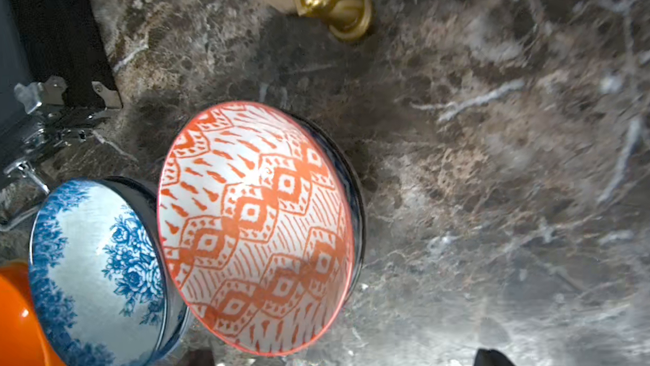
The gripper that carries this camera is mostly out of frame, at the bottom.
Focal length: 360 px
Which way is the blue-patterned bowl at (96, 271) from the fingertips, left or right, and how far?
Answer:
Left 175 mm
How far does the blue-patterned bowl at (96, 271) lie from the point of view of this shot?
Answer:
257 mm
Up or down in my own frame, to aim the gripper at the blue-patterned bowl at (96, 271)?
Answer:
Down
